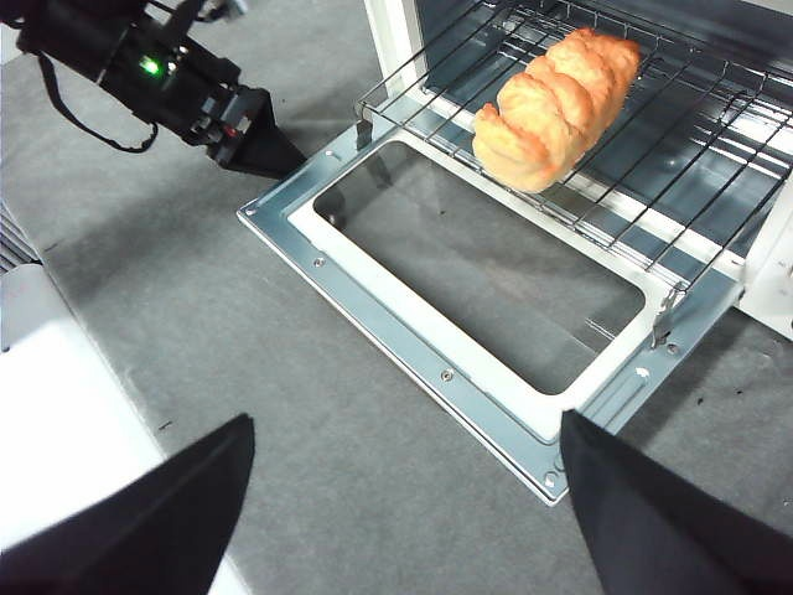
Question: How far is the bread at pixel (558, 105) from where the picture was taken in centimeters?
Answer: 29.6

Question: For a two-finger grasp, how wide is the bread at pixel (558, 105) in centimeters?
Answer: 5.5

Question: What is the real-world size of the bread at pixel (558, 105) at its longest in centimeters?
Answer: 10.4

